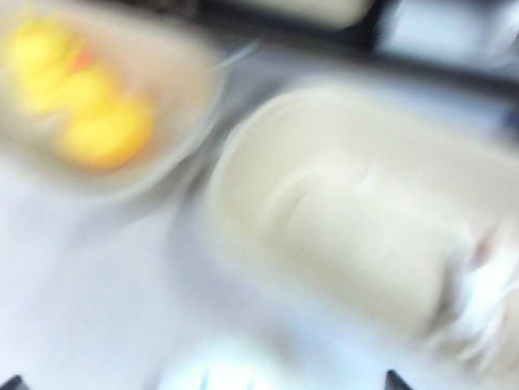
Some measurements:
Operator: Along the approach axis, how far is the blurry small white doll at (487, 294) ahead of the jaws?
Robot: 4.2 in.
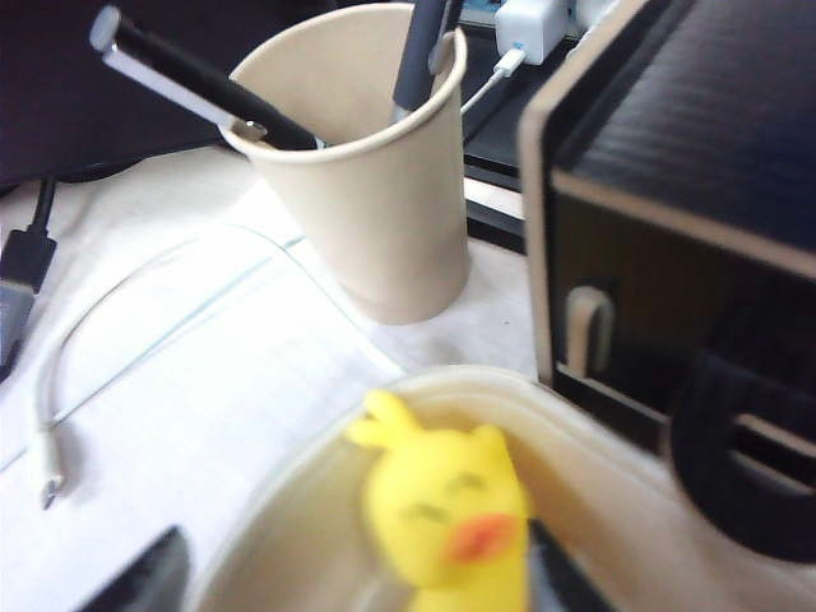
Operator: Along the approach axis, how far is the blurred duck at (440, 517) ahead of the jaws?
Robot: 1.0 in.
